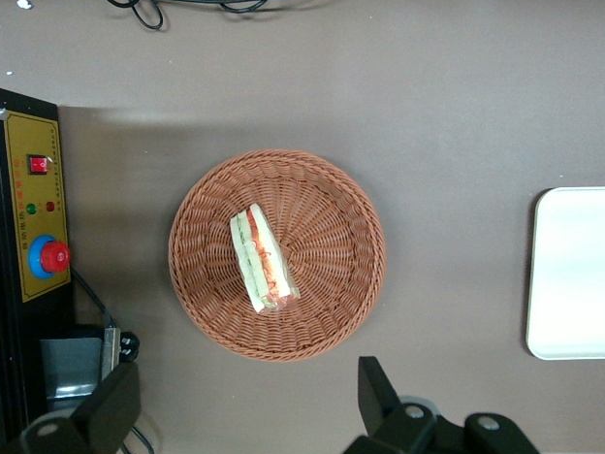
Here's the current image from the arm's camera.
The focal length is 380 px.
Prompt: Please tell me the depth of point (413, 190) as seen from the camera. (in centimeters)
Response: 55.0 cm

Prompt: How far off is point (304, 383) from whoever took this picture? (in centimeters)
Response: 59.1 cm

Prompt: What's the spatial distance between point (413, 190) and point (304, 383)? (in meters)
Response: 0.342 m

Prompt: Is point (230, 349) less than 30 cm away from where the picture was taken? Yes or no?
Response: no

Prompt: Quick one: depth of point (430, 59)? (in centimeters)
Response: 52.7 cm

